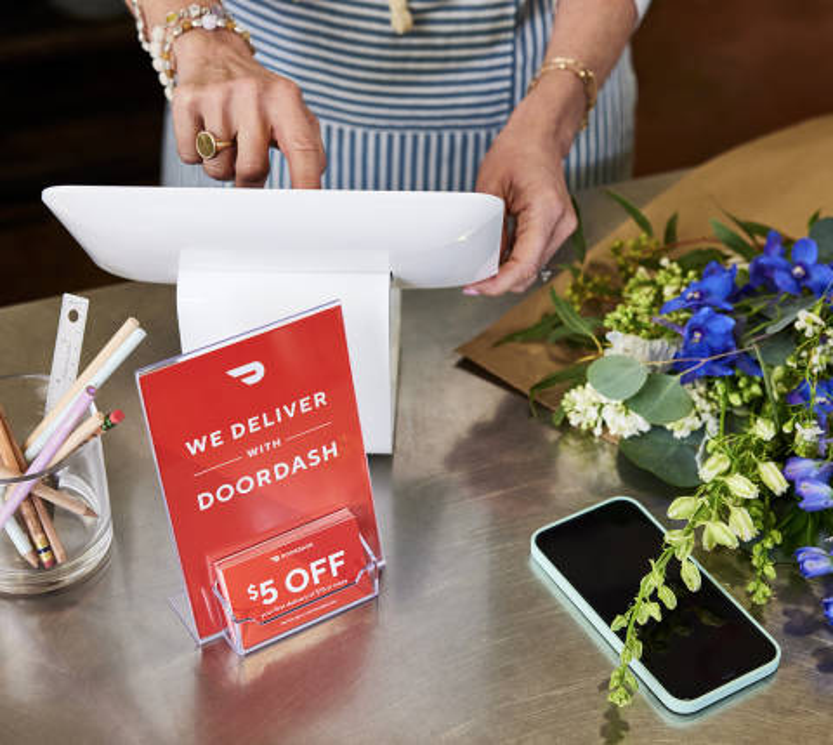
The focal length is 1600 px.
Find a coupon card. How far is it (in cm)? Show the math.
Location: (295, 579)
Edge pixels: (226, 612), (365, 546)
Apparent size = sqrt((365 - 226)^2 + (612 - 546)^2) = 154 px
Real size: about 8.2 cm
Distance = focal length * real size / apparent size = 1600 * 8.2 / 154 = 85.2 cm
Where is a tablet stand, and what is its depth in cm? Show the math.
Location: (294, 290)
Edge pixels: (181, 257), (398, 355)
Apparent size = sqrt((398 - 181)^2 + (355 - 257)^2) = 238 px
Real size: about 13.2 cm
Distance = focal length * real size / apparent size = 1600 * 13.2 / 238 = 88.7 cm
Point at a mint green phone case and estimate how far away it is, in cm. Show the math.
Location: (616, 641)
Edge pixels: (535, 532), (738, 690)
Apparent size = sqrt((738 - 535)^2 + (690 - 532)^2) = 257 px
Real size: about 13.4 cm
Distance = focal length * real size / apparent size = 1600 * 13.4 / 257 = 83.4 cm
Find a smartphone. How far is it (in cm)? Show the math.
Location: (682, 634)
Edge pixels: (557, 521), (745, 686)
Apparent size = sqrt((745 - 557)^2 + (686 - 521)^2) = 250 px
Real size: about 13.5 cm
Distance = focal length * real size / apparent size = 1600 * 13.5 / 250 = 86.4 cm
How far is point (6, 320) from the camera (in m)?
1.057
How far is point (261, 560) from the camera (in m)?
0.835
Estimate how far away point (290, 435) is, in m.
0.831
